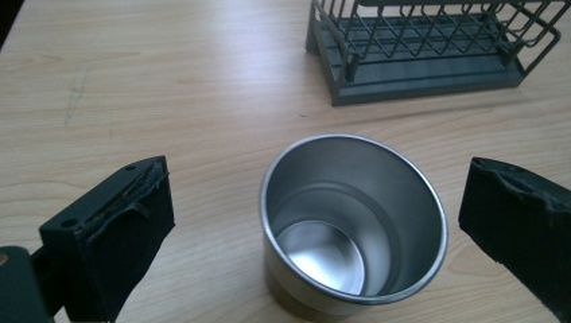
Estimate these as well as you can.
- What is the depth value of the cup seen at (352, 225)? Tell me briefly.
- From where the picture was taken, the cup seen at (352, 225) is about 184mm away.
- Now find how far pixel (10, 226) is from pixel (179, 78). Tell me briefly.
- Taking depth into account, pixel (179, 78) and pixel (10, 226) are 174mm apart.
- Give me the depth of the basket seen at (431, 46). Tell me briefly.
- The range from the camera to the basket seen at (431, 46) is 304mm.
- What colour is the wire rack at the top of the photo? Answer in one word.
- Black
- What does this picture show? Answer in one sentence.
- A shiny metal cup stands on a light wooden surface between two dark gripper fingers, with a dark wire rack behind it.
